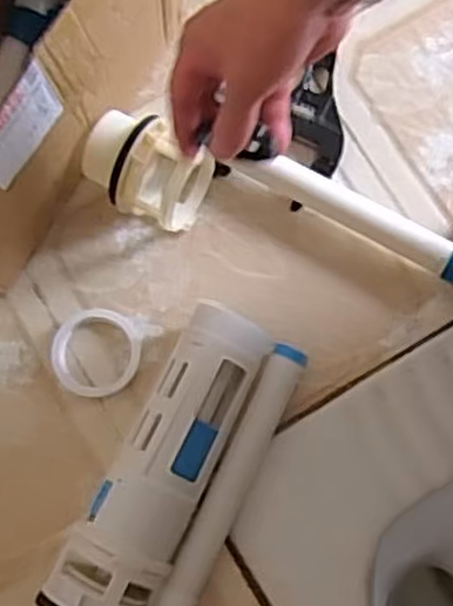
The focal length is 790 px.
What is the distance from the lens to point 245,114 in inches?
19.12

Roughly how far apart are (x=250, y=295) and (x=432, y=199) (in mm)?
176

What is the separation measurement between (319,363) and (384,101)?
24.0cm

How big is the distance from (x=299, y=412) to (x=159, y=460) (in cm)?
13.2

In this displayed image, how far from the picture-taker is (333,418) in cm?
64.0

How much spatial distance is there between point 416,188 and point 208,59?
0.266 m

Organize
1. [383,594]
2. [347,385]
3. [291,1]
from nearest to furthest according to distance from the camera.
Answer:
[291,1]
[347,385]
[383,594]

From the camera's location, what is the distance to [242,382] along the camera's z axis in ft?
1.968

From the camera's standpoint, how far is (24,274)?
67.0cm

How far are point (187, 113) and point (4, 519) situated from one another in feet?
1.129

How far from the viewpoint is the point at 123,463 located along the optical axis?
22.67 inches

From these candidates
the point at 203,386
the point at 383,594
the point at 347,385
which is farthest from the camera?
the point at 383,594

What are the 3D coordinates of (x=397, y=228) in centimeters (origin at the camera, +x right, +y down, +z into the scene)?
(13.8, -5.9, 64.1)

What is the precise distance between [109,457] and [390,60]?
42.1 centimetres

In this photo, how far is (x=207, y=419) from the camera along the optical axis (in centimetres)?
58.5

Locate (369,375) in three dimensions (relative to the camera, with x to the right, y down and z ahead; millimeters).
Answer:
(117, 60, 646)

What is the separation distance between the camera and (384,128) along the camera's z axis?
694mm

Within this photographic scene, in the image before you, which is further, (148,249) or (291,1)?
(148,249)

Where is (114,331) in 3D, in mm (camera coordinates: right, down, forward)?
(-93, 25, 661)

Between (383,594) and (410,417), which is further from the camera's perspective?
(383,594)

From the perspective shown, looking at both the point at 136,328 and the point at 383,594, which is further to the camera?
the point at 383,594

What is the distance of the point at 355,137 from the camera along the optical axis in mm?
693

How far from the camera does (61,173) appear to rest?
0.637 meters
